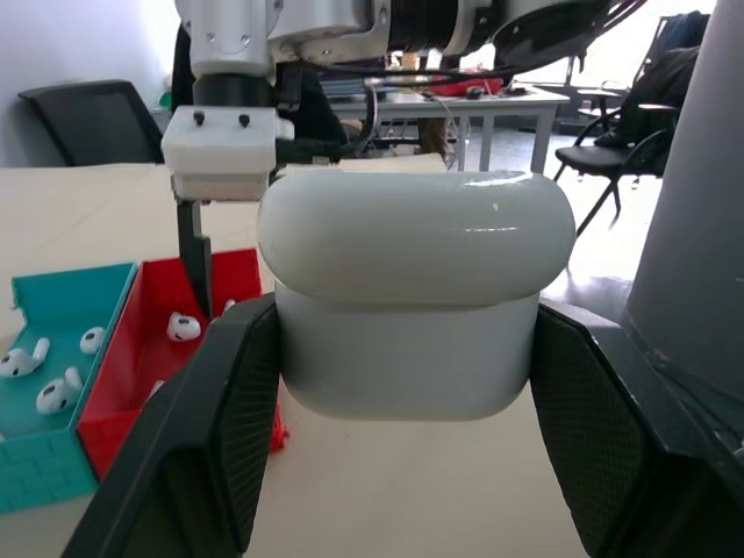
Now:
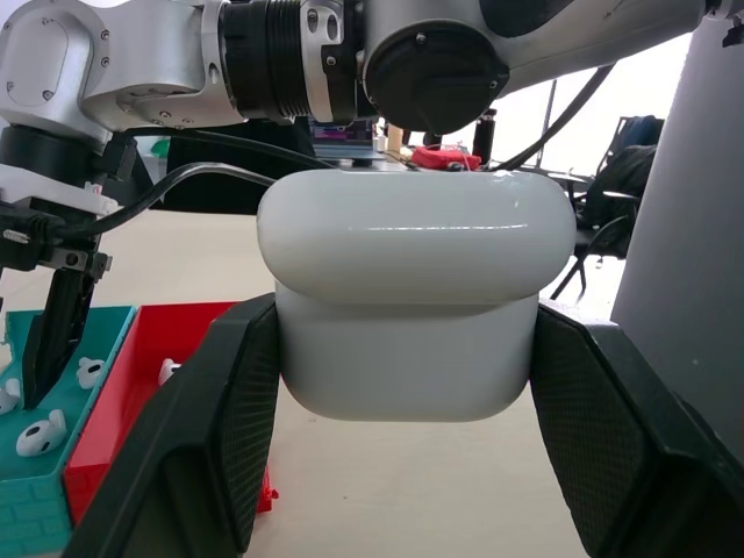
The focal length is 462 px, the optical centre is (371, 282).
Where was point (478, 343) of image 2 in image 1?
moved
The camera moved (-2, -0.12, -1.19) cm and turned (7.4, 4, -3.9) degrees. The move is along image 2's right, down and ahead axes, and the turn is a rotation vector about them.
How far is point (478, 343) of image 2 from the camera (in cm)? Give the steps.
Match in image 1: it moved, so can't triangulate
Depth ≈ 8.5 cm
